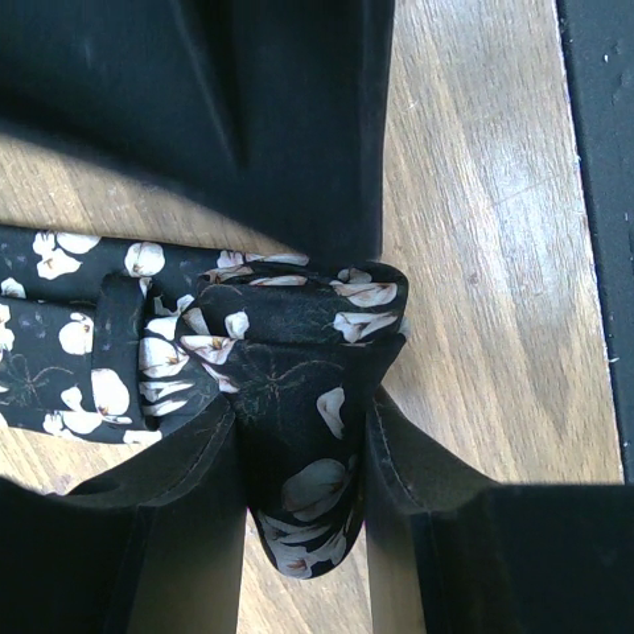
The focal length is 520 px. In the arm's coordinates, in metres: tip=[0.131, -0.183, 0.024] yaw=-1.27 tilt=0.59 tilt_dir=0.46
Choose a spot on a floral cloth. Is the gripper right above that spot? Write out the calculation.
Floral cloth: at (69, 336)
Going straight down, the gripper lands at: (316, 371)
Error right in the picture ≈ -0.069 m
Error up in the picture ≈ 0.015 m
Picture right, in the arm's axes = (cos(yaw), sin(yaw)) = (cos(-1.27), sin(-1.27)) = (0.296, -0.955)
Picture up, in the arm's axes = (-sin(yaw), cos(yaw)) = (0.955, 0.296)
Move = error right · picture right + error up · picture up = -0.069 · (0.296, -0.955) + 0.015 · (0.955, 0.296) = (-0.006, 0.070) m
Target = tip + move = (0.131, -0.183) + (-0.006, 0.070) = (0.125, -0.113) m
Length of the move = √((-0.006)² + 0.070²) = 0.070 m
Lined up (within 0.02 m)? 0.070 ≥ 0.02, so no
